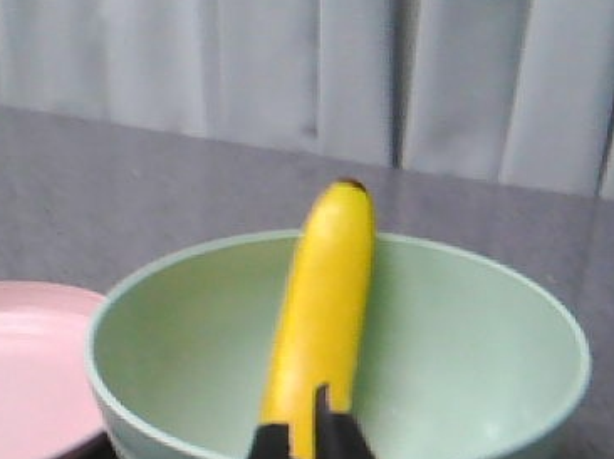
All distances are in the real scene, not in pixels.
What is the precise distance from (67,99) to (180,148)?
0.656ft

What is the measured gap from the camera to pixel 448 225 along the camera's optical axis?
0.70 meters

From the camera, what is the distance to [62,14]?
95.3 cm

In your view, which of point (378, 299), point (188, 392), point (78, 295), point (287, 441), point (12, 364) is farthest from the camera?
point (78, 295)

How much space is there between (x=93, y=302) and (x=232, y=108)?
0.44 meters

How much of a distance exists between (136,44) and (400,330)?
614mm

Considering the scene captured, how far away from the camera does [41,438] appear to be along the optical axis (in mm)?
407

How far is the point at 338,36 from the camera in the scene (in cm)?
81.2

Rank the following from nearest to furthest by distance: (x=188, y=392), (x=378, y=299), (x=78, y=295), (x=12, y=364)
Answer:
(x=188, y=392)
(x=378, y=299)
(x=12, y=364)
(x=78, y=295)

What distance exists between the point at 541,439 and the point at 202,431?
0.18 metres

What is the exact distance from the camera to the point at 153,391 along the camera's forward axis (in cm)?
37.2

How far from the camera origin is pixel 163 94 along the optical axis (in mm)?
936

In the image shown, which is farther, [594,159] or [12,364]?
[594,159]

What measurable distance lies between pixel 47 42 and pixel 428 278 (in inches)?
28.06

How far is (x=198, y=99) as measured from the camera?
36.11 inches

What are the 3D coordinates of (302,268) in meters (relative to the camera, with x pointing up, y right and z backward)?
(-0.019, -0.002, -0.391)

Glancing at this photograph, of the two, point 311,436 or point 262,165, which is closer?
point 311,436

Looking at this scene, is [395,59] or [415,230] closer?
[415,230]

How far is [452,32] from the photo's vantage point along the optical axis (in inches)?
30.53

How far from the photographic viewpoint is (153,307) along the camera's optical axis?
0.38 metres

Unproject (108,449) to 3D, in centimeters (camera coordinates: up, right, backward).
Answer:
(-10.9, -9.9, -40.6)

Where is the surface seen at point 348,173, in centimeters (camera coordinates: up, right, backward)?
(5.5, 4.1, -81.8)

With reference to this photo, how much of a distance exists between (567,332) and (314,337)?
0.356 feet
